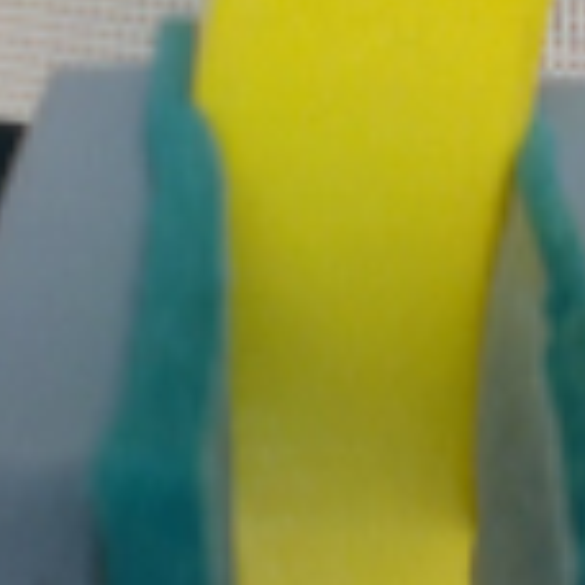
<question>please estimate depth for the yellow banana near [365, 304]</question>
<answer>About 73 millimeters.</answer>
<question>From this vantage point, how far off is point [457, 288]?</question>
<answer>About 73 millimeters from the camera.</answer>
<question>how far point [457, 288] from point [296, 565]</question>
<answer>My estimate is 23 millimeters.</answer>
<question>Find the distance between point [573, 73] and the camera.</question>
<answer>About 164 millimeters from the camera.</answer>
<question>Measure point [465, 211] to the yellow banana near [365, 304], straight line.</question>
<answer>It comes to 9 millimeters.</answer>
